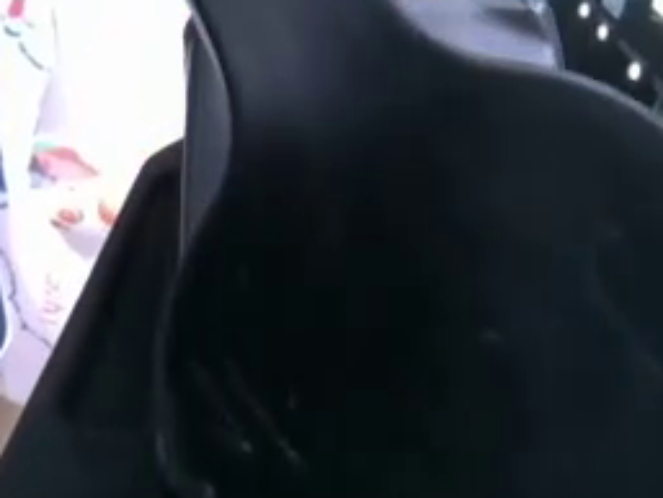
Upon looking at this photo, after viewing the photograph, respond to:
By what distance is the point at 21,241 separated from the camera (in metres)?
0.490

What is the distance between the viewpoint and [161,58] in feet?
2.007

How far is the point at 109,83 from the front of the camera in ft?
2.057

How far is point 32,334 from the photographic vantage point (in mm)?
539

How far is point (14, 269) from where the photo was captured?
0.502 metres

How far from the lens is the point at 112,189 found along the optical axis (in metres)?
0.579
